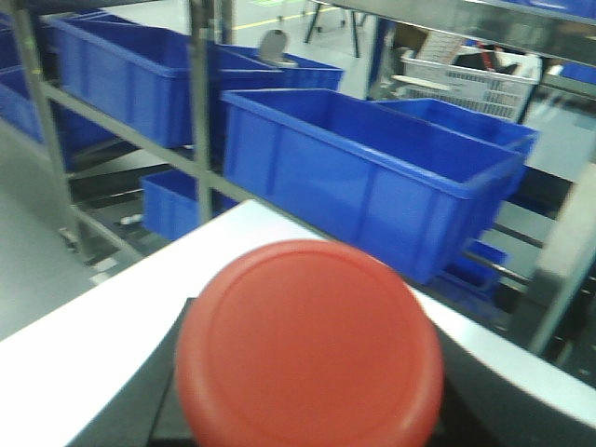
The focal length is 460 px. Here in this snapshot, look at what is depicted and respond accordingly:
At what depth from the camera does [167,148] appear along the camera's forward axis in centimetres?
98.2

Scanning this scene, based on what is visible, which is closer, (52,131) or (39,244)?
(52,131)

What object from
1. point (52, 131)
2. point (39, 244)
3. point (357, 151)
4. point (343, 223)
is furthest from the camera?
point (39, 244)

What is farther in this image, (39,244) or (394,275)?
(39,244)

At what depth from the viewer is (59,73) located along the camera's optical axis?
4.181ft

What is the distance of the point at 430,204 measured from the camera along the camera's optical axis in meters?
0.64

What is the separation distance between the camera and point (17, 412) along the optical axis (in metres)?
0.43

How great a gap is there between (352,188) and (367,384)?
651 millimetres

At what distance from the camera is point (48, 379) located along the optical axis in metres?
0.46

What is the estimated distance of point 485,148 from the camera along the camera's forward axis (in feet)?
2.90

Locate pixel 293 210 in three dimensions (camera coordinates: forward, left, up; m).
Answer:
(0.809, 0.007, -0.004)

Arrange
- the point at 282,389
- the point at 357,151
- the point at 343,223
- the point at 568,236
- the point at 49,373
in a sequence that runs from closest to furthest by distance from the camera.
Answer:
the point at 282,389, the point at 49,373, the point at 568,236, the point at 357,151, the point at 343,223

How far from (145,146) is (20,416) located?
685 mm

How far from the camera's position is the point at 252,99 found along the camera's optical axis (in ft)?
2.87

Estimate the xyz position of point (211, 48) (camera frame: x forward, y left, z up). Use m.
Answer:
(0.821, 0.152, 0.284)

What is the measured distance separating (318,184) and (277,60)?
0.86m

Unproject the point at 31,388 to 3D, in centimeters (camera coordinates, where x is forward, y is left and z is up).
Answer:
(45.4, 26.0, -17.6)

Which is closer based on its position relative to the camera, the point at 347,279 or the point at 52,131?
the point at 347,279

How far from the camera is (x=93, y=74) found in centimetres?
107.3

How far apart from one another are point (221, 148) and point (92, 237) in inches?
35.76

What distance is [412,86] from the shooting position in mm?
1706

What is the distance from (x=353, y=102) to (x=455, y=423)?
3.275 ft

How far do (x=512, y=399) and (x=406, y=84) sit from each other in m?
1.74
